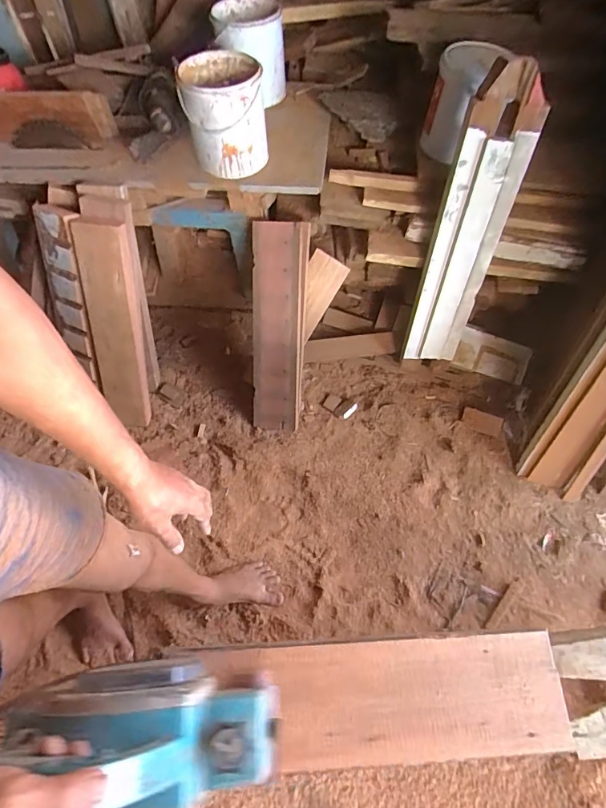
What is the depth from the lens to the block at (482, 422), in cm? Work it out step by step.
Edges: (461, 415), (502, 429)
Actual size across the line of sight ≈ 13.1 cm
Apparent size = √((502 − 461)² + (429 − 415)²) = 43 px
Focal length ≈ 460 px
Distance = focal length × actual size / apparent size = 460 × 13.1 / 43 = 140.1 cm
